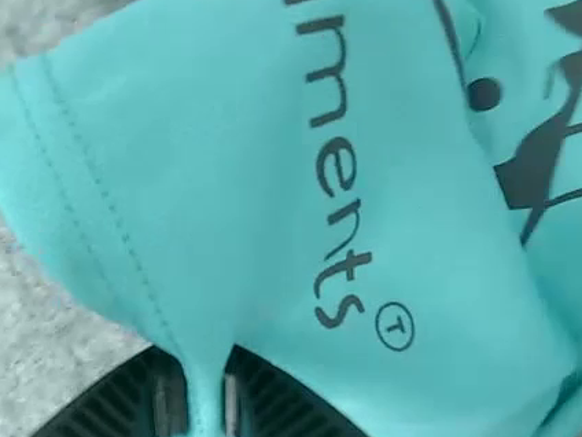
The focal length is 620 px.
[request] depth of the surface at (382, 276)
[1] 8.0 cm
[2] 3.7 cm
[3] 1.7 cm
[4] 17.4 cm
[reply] 4
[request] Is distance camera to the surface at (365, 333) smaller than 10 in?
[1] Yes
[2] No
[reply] 1
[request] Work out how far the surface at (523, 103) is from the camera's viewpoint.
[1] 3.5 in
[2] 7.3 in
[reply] 2
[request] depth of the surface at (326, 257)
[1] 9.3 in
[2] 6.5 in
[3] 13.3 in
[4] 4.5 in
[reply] 2
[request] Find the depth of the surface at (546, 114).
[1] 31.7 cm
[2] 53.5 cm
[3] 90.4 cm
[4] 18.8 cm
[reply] 4
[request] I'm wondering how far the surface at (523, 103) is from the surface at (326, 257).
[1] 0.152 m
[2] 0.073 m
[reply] 2
